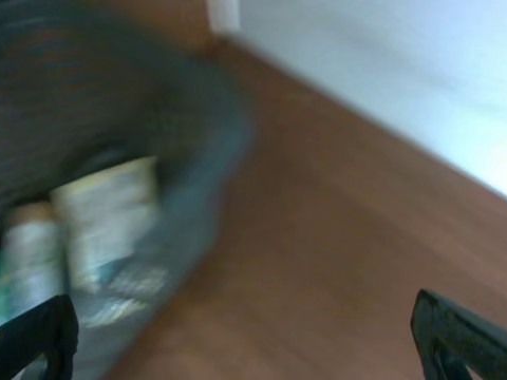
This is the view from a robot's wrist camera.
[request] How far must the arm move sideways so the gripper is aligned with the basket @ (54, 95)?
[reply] 224 mm to the left
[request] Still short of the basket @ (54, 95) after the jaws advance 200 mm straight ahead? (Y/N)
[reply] Y
